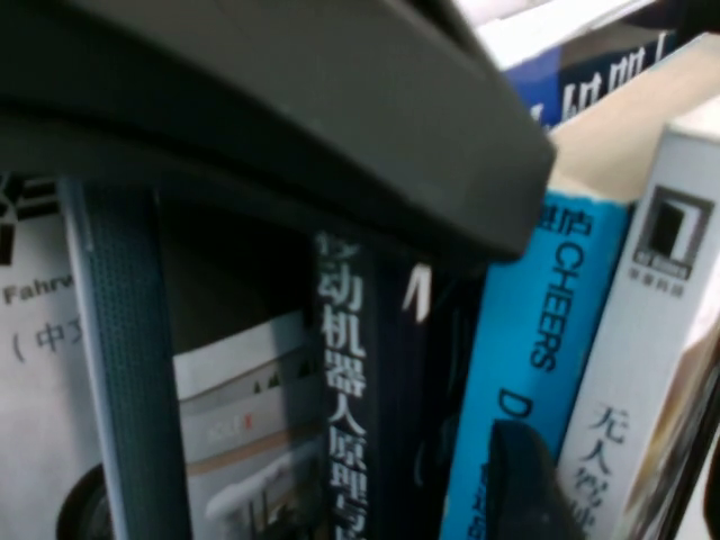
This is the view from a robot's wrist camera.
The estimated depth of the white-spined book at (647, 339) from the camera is 9.6 cm.
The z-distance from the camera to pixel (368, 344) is 11.3 cm.
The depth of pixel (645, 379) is 9.8 cm.
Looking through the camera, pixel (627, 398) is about 10.1 cm away.
